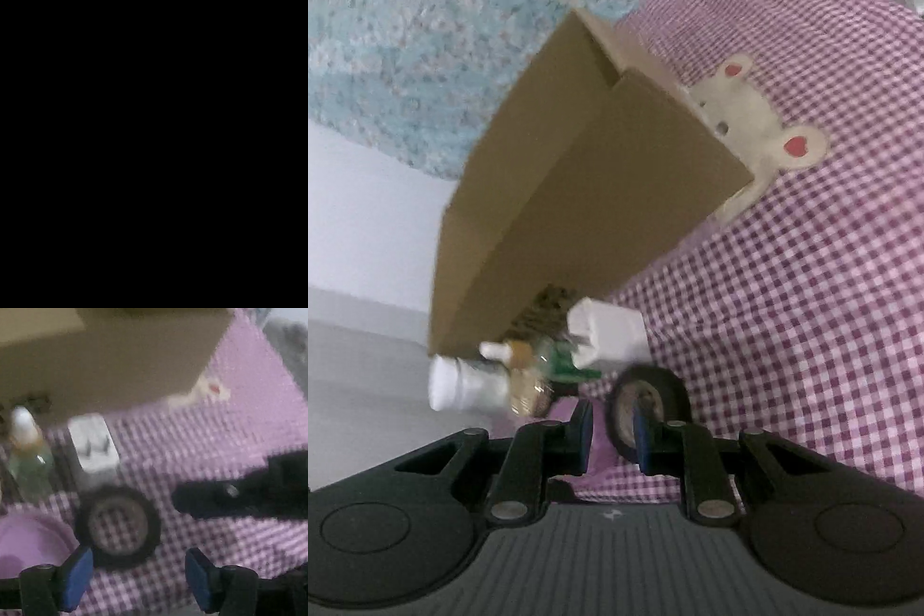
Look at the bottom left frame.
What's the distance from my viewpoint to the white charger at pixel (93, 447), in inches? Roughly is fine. 8 in
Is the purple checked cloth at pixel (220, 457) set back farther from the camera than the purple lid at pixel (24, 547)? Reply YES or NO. YES
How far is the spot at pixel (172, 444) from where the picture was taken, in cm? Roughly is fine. 27 cm
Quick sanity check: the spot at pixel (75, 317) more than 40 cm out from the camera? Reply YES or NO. NO
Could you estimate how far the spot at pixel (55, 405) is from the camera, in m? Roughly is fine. 0.22 m
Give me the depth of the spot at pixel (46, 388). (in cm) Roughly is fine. 20 cm
